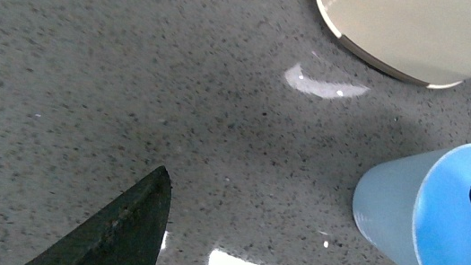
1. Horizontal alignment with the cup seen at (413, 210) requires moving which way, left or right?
To bring the tool in line with the cup seen at (413, 210), nudge it right.
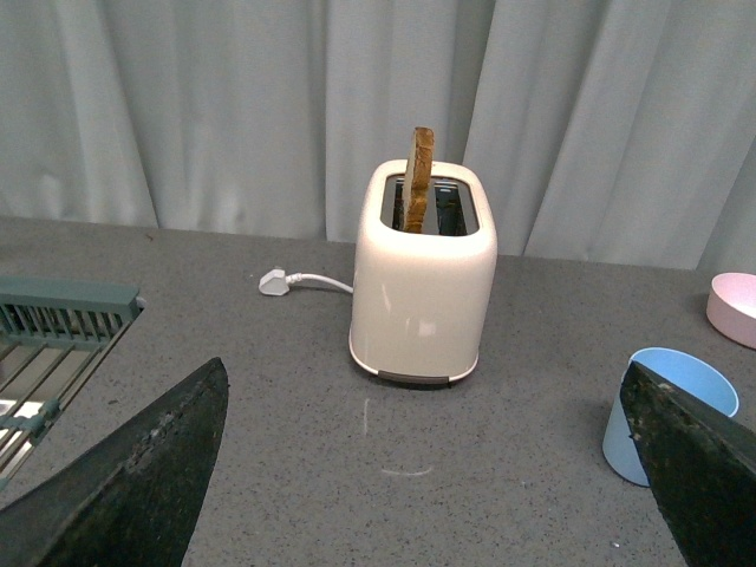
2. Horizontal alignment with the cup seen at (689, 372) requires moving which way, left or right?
To bring the tool in line with the cup seen at (689, 372), nudge it right.
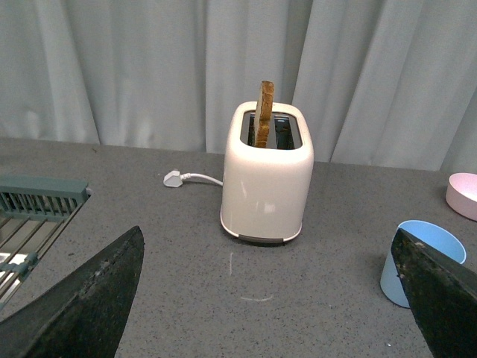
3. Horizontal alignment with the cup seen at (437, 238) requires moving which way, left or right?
To bring the tool in line with the cup seen at (437, 238), nudge it right.
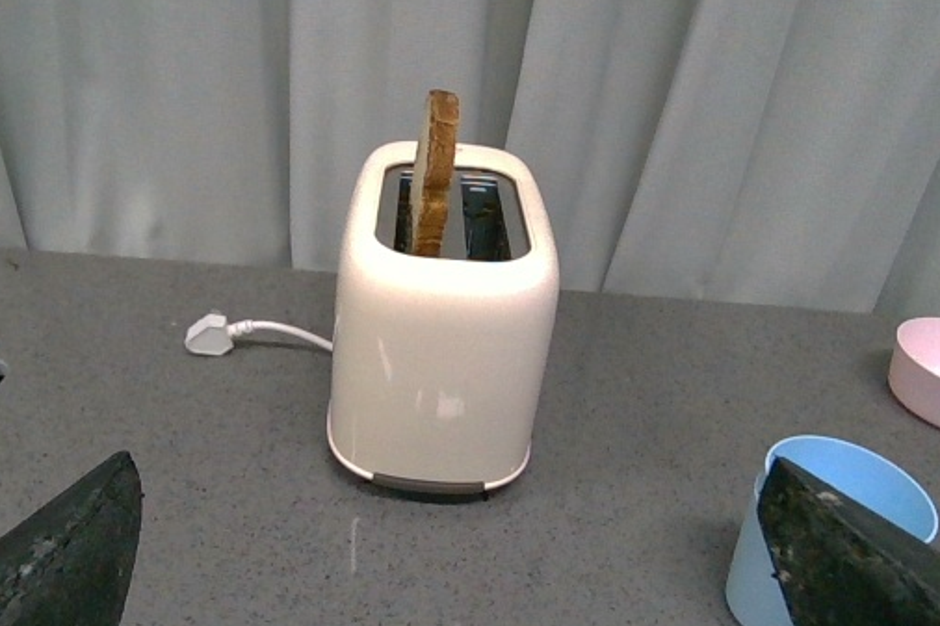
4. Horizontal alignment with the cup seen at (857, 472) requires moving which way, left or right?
To bring the tool in line with the cup seen at (857, 472), nudge it right.
